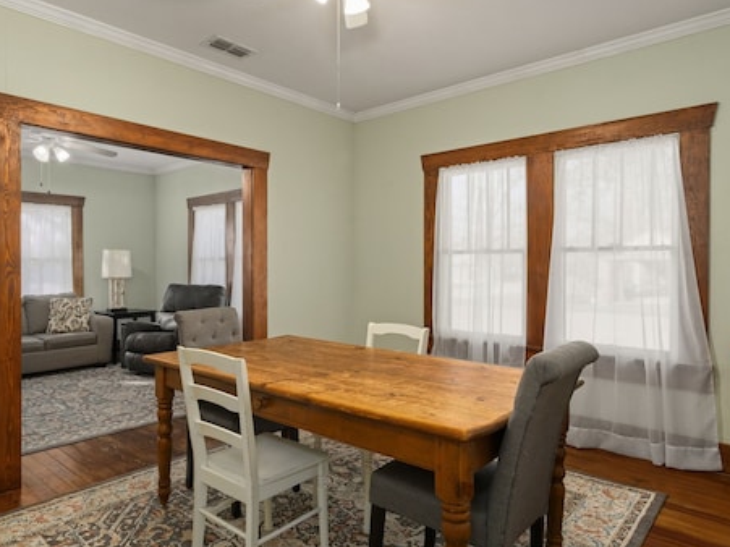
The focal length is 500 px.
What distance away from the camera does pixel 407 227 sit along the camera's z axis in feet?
14.9

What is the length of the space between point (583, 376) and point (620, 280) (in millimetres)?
718

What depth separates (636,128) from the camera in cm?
342

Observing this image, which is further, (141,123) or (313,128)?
(313,128)

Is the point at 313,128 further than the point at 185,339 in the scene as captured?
Yes

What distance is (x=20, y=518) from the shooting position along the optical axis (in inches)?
91.4

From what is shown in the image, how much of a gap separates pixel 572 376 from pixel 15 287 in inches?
110

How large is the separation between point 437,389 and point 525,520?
1.68ft

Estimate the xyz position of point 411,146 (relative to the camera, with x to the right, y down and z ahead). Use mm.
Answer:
(407, -1140, 4534)

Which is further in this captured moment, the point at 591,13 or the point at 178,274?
the point at 178,274

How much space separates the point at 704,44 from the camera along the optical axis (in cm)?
321

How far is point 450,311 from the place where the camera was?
4259 millimetres

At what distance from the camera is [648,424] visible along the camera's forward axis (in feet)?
11.0

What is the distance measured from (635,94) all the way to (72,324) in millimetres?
6047

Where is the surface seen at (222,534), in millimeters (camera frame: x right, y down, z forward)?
(-661, 1205, 2253)

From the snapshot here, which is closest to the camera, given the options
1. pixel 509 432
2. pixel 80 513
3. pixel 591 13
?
pixel 509 432

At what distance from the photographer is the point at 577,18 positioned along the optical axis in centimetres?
312

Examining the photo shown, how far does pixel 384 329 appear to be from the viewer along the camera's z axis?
3.01 m

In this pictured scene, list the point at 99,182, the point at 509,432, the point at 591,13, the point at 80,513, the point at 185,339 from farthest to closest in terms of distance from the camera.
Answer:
the point at 99,182 → the point at 185,339 → the point at 591,13 → the point at 80,513 → the point at 509,432

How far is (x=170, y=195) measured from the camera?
734 cm

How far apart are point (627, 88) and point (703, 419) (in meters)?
2.16

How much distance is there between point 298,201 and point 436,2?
205cm

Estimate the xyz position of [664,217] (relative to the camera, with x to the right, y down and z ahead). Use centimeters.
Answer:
(189, -35, 333)
